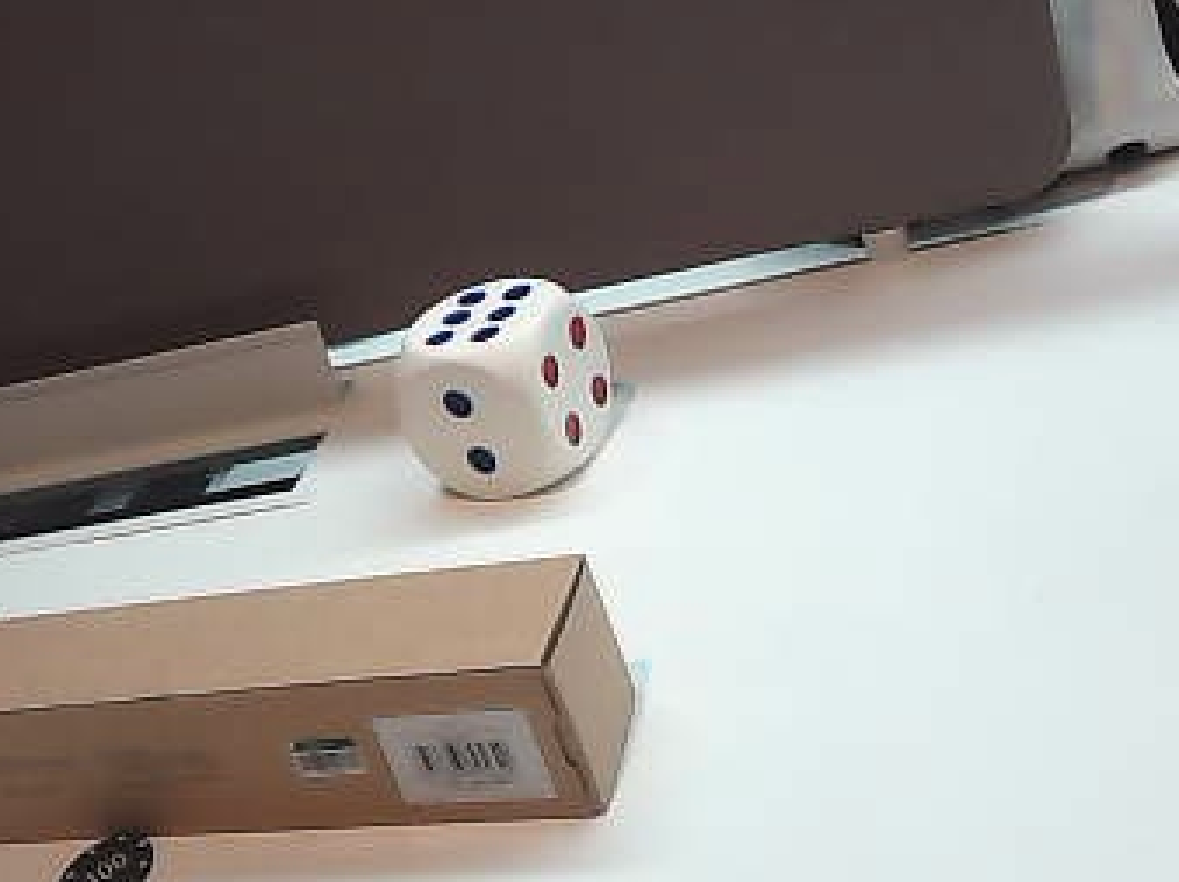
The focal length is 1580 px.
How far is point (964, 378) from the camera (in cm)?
72.6
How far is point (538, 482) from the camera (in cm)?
75.4
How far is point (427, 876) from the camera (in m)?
0.554
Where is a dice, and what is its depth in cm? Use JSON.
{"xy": [504, 364], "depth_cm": 72.5}
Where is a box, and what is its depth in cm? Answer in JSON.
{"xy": [427, 695], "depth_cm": 54.8}
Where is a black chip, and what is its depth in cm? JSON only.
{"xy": [109, 869], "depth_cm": 61.5}
